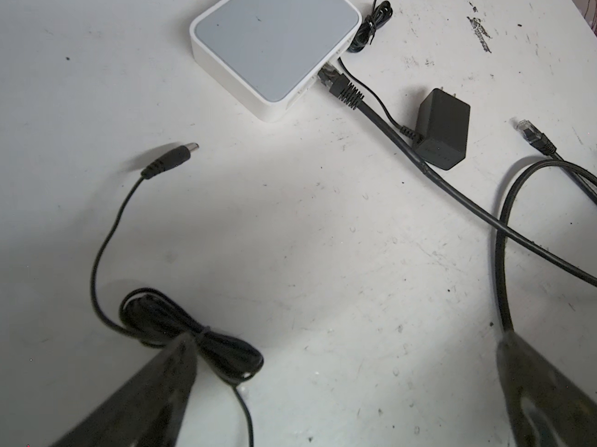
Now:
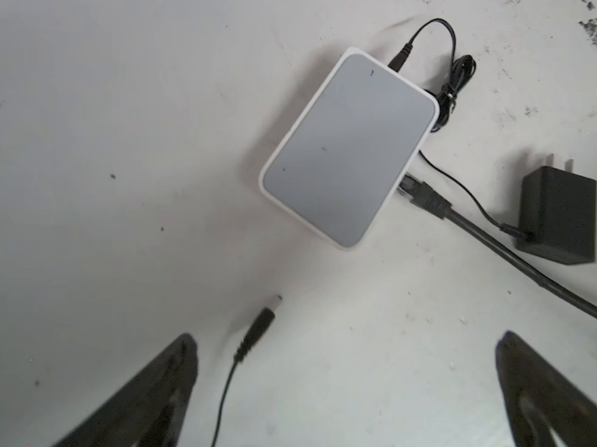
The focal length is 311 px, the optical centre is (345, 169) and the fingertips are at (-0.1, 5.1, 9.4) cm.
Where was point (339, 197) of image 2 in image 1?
[267, 61]
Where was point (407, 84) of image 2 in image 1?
out of view
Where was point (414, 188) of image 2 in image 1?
[334, 76]
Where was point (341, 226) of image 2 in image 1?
[266, 84]
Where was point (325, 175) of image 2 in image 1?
[257, 40]
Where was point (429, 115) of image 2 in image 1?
[353, 21]
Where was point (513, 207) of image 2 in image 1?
[411, 124]
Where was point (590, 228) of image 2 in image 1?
[464, 135]
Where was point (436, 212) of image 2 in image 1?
[350, 100]
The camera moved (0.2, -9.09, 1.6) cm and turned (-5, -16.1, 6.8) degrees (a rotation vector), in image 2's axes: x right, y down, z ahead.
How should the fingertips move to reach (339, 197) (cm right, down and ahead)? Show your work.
Match in image 1: (267, 61)
Lens distortion: small
Without the rotation = (267, 61) rotated by (5, 16.1, -6.8) degrees = (341, 39)
Shift in y = 39 - 197 = -158 px
Pixels from centre = 39 - 169 = -130 px
Depth = (focal length * move down - pixels from centre * move ahead) / shift = (311 * (-9.09) - (-130) * 1.6) / (-158) = (-2826.99 - (-208)) / (-158) = -2618.99 / (-158) = 16.6 cm
Right of the camera = (x - centre x) * depth / focal length = (339 - 345) * 16.6 / 311 = -0.3 cm
Down from the camera = (y - centre y) * depth / focal length = (197 - 169) * 16.6 / 311 = 1.5 cm
Offset = (right, down, depth) - fingertips = (-0.3, 1.5, 16.6) - (-0.1, 5.1, 9.4) = (-0.2, -3.6, 7.2) cm
Between the fingers? no
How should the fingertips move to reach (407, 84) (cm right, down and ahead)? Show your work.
Match in image 1: out of view, so can't triangulate
Estimated depth ~ 19.2 cm
Right of the camera ~ 3.8 cm
Down from the camera ~ -4.9 cm
Offset = (right, down, depth) - fingertips = (3.8, -4.9, 19.2) - (-0.1, 5.1, 9.4) = (3.9, -10.0, 9.8) cm
Between the fingers? no
